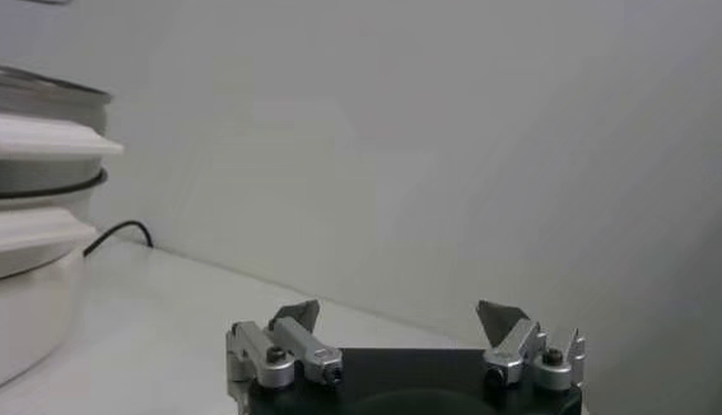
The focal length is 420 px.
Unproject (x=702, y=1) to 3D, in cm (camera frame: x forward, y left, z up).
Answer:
(48.5, -40.8, 24.6)

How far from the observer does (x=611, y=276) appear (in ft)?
1.79

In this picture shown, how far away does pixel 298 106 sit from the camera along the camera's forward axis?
0.60 m

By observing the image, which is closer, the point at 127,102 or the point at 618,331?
the point at 618,331

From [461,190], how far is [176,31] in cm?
47.4

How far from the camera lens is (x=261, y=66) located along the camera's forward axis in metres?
0.61

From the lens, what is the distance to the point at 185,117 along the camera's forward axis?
0.63 m

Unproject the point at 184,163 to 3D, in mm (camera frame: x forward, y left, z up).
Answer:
(632, 261, 65)

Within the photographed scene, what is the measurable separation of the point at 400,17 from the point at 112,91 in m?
0.45

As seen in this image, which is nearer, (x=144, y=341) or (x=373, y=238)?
(x=144, y=341)

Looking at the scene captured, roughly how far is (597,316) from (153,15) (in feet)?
2.51

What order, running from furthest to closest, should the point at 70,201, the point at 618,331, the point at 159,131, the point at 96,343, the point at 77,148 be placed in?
1. the point at 159,131
2. the point at 618,331
3. the point at 96,343
4. the point at 70,201
5. the point at 77,148

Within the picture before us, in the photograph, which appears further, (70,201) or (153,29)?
(153,29)

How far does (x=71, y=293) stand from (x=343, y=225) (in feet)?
1.09

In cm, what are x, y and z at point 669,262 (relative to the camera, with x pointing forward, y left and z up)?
(53.2, -40.8, -7.3)

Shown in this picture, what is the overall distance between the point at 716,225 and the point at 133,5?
863 millimetres

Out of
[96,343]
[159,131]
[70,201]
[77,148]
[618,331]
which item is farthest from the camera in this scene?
[159,131]

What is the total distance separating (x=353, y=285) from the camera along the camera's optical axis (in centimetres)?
60.1

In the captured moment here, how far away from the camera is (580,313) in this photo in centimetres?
55.8

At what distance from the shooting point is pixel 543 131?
0.53 metres

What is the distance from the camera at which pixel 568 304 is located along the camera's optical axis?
21.96 inches

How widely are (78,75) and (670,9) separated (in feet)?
2.71

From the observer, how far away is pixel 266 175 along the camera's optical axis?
610 millimetres
